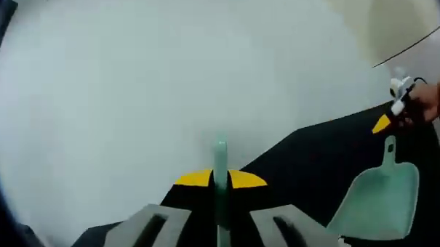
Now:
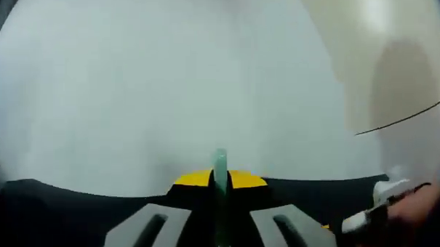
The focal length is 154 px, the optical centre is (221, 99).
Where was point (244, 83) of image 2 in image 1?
[258, 50]
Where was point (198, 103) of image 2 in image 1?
[228, 80]
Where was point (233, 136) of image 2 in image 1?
[267, 100]
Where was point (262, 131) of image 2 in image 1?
[290, 87]
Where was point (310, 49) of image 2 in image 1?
[313, 3]
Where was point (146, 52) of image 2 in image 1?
[159, 49]
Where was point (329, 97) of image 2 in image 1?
[342, 41]
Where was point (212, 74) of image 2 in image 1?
[228, 49]
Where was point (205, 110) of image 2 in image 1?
[235, 84]
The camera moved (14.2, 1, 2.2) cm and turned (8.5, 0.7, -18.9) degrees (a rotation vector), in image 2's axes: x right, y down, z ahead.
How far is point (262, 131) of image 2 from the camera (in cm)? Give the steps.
Match in image 1: (290, 87)
Lens distortion: too large to triangulate
Estimated depth ≈ 74.5 cm
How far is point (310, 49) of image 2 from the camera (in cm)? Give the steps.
Match in image 1: (313, 3)
Lens distortion: too large to triangulate
Estimated depth ≈ 51.7 cm
